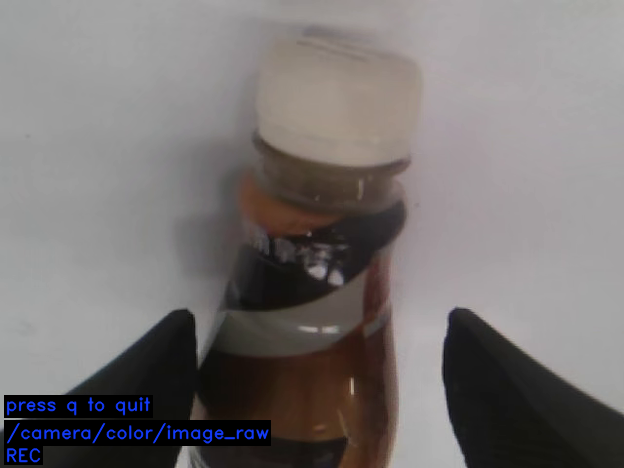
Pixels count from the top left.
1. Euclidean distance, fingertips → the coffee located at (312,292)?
Roughly 0.028 m.
